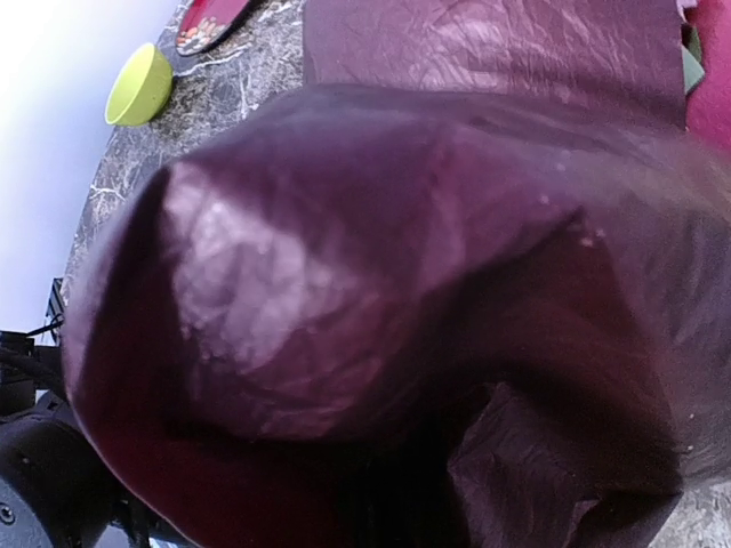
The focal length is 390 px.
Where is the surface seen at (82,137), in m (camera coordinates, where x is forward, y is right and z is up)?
(0.500, -0.441, 0.222)

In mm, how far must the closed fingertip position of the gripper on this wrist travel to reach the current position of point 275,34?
376

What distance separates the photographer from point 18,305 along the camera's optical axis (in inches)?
20.31

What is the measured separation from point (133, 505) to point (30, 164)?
0.598 m

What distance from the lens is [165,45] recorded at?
467 millimetres

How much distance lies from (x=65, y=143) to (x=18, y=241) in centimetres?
18.3

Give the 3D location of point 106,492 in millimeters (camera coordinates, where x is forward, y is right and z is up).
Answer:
(103, -87, -77)

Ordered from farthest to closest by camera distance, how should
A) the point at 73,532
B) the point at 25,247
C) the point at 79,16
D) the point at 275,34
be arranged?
the point at 25,247 → the point at 79,16 → the point at 275,34 → the point at 73,532

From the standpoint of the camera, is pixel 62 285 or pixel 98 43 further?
pixel 62 285

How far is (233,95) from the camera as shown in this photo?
0.340m

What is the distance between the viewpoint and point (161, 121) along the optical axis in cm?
41.3

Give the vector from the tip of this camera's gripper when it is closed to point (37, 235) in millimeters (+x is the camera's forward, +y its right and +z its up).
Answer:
(410, -534, 117)

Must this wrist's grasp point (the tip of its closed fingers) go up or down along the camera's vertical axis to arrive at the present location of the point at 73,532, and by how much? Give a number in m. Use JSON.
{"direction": "down", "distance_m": 0.020}

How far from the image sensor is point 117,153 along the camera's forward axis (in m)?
0.475

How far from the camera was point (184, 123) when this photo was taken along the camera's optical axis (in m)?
0.379

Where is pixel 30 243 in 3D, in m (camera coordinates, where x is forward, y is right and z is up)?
(0.499, -0.547, 0.052)

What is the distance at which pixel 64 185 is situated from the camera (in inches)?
20.04

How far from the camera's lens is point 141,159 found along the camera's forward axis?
1.393 ft

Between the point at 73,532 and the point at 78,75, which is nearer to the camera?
the point at 73,532

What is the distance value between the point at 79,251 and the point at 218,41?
0.378 m

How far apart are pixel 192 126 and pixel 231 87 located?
0.062m

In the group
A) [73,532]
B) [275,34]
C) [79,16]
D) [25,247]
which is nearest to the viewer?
[73,532]

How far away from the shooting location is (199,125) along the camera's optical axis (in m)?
0.363

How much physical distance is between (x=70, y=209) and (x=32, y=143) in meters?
0.133

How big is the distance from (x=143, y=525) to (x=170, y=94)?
463 millimetres
